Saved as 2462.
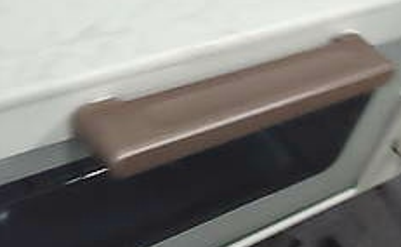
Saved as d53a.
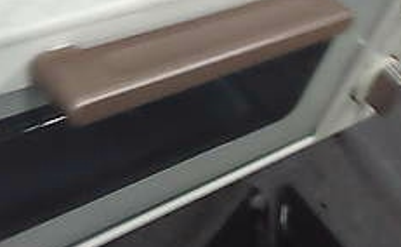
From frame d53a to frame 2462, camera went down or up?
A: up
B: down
A
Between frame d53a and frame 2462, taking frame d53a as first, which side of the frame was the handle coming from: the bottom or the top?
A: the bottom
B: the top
B
